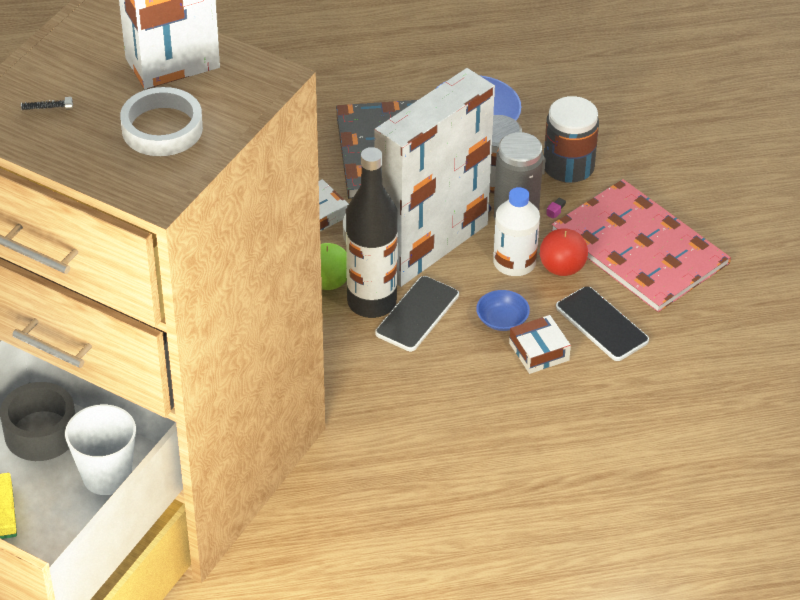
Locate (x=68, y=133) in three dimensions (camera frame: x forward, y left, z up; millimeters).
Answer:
(2511, 391, 197)

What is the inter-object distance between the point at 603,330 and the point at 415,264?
307mm

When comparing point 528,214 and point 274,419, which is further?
point 528,214

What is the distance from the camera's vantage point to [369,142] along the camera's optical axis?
347.3 centimetres

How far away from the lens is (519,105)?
3.518 metres

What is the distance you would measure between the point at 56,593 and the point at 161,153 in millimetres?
547

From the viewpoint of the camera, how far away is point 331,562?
9.555ft

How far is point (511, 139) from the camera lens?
3.282 meters

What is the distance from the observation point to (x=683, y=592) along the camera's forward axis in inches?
113.47

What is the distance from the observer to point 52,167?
2470 millimetres

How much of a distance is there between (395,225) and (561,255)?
0.936 feet

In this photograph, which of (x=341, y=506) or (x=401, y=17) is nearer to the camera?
(x=341, y=506)

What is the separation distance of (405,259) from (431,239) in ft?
0.186

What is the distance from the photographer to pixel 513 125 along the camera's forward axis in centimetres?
337.0

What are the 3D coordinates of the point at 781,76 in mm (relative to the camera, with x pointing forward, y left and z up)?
(3626, -650, 381)

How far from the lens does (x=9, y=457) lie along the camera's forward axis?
110.31 inches

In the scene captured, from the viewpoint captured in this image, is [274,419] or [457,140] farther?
[457,140]
